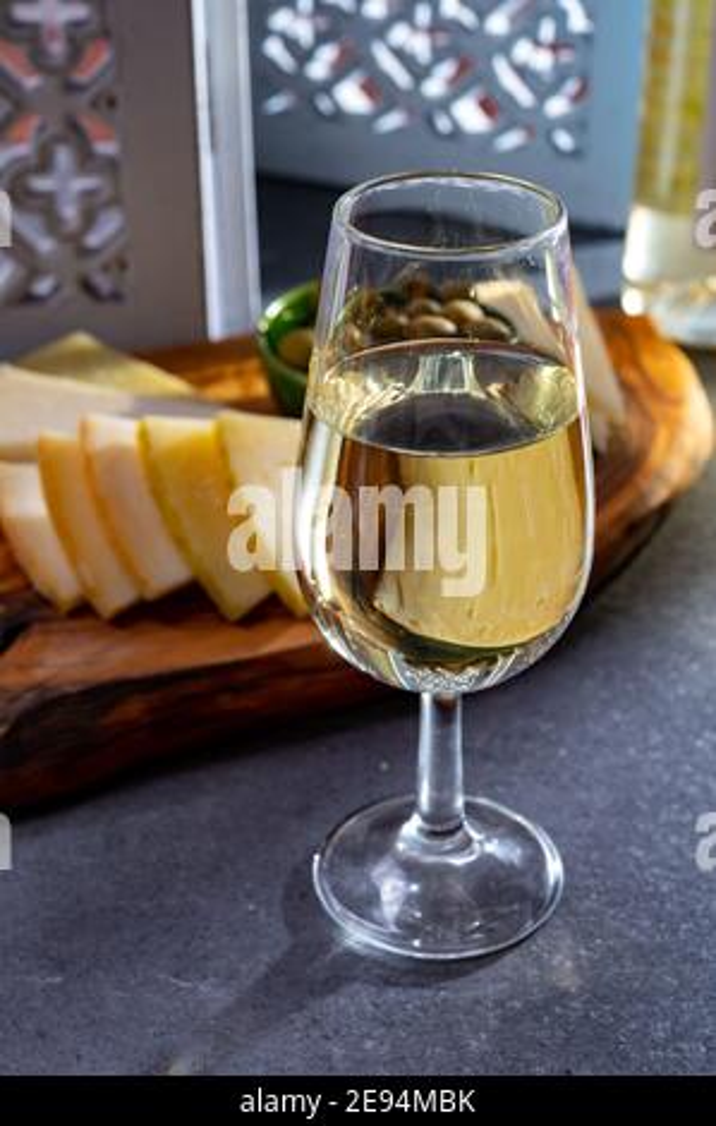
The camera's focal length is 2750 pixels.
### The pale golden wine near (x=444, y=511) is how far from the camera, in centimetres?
It's 57.7 centimetres away.

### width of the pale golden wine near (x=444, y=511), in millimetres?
Looks like 61 millimetres.

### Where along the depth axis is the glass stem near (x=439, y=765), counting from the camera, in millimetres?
Its depth is about 651 millimetres.

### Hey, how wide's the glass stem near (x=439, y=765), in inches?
Maybe 0.4 inches.

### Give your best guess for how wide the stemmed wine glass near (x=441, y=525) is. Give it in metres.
Around 0.064 metres across.

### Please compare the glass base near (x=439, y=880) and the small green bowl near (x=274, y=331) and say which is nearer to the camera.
Pretty sure it's the glass base.

